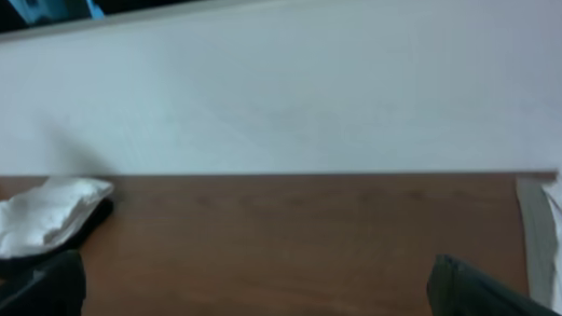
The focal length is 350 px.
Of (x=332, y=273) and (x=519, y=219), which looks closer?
(x=332, y=273)

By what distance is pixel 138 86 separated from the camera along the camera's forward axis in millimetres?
745

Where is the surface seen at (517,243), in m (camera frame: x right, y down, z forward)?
(0.347, 0.126, 0.540)

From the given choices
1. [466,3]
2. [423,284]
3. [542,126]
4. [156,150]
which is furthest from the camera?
[156,150]

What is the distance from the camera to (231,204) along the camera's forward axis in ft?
2.336

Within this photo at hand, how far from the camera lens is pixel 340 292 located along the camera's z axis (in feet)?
1.621

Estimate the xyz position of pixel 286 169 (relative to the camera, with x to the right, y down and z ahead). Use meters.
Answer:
(0.010, 0.026, 0.779)

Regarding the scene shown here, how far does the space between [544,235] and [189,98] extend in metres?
0.657

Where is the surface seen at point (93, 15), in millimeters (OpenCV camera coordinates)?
(-435, -330, 770)

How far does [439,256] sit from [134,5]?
764 mm

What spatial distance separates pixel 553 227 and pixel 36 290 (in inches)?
25.96

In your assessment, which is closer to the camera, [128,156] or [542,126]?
[542,126]

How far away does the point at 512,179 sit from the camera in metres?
0.675

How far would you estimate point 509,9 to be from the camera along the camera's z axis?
0.555m

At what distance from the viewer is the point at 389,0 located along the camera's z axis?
578mm

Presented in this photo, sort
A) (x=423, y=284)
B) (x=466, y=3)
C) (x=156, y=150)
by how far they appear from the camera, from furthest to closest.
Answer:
(x=156, y=150), (x=466, y=3), (x=423, y=284)

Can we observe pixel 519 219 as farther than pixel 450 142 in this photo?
No

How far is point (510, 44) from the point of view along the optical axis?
1.899 ft

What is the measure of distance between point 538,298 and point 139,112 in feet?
2.513

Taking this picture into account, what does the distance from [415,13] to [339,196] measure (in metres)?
0.347

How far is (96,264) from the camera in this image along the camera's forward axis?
1.958ft

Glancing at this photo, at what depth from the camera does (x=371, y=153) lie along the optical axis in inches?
28.36

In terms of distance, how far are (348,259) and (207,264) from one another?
0.226 m
